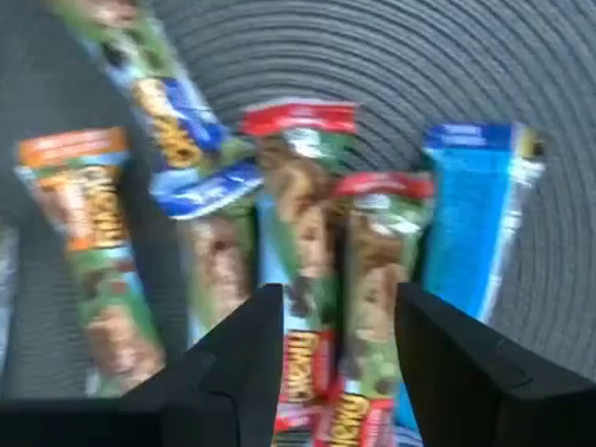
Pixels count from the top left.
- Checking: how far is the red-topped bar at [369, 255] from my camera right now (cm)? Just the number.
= 16.3
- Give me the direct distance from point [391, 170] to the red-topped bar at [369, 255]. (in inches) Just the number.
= 1.6
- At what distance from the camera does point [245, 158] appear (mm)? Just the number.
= 170
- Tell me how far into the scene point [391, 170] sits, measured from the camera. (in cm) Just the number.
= 18.3
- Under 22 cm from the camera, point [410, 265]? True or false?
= true
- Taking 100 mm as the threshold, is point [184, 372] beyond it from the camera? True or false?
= false
